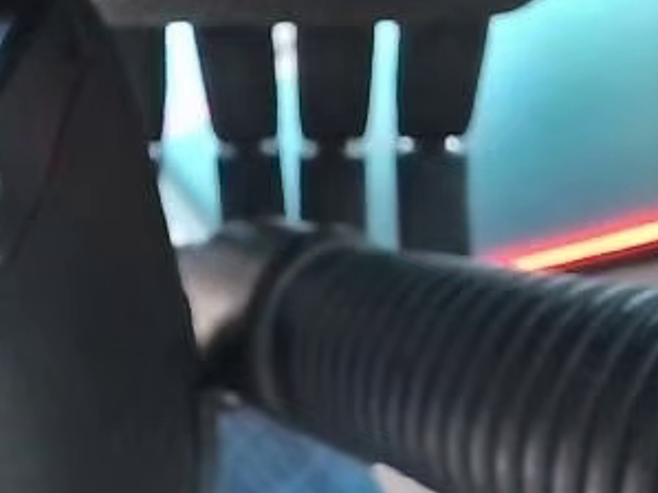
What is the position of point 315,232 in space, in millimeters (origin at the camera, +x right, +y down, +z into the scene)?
(-2, -2, 91)

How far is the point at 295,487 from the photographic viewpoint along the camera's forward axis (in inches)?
4.34

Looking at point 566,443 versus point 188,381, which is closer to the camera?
point 566,443

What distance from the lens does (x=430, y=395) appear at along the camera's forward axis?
0.221 ft

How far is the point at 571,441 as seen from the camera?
2.33 inches

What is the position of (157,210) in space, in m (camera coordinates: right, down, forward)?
(-0.020, -0.004, 0.075)

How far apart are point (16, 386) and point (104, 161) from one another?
0.024 meters

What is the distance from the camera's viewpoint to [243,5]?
0.078 m

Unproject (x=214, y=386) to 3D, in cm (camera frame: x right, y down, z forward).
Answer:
(-1.5, 1.9, 8.7)

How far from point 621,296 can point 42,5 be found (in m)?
0.060

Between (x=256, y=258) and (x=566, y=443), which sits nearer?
(x=566, y=443)

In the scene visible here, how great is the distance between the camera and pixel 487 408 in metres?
0.064

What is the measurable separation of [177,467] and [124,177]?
0.125ft

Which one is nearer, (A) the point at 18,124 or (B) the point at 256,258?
(A) the point at 18,124

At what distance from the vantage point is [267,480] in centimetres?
10.7

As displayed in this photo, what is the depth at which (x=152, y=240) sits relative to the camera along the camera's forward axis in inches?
2.91

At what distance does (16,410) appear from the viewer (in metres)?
0.062

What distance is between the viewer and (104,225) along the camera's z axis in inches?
2.61

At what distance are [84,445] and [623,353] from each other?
53mm

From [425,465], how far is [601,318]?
22 mm

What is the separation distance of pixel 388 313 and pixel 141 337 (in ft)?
0.090
